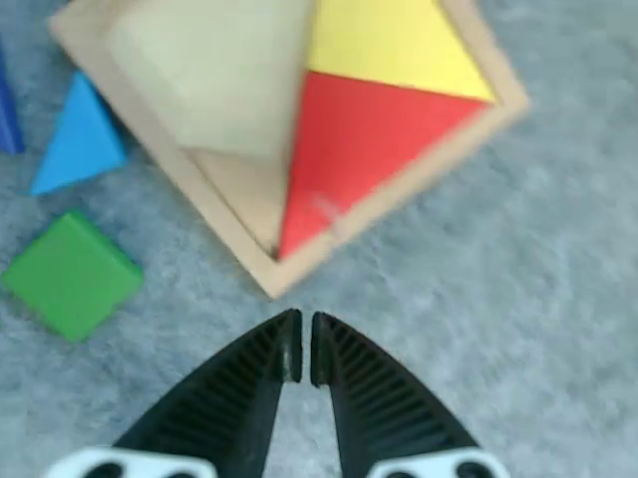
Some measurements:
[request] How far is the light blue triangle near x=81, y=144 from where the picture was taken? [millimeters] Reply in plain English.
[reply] Seen from the camera, the light blue triangle near x=81, y=144 lies at a depth of 153 mm.
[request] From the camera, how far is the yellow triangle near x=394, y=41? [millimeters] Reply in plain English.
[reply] The scene depth at the yellow triangle near x=394, y=41 is 157 mm.
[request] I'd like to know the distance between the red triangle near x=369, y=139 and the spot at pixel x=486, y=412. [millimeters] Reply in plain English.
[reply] Measured in 3D, the distance from the red triangle near x=369, y=139 to the spot at pixel x=486, y=412 is 127 mm.
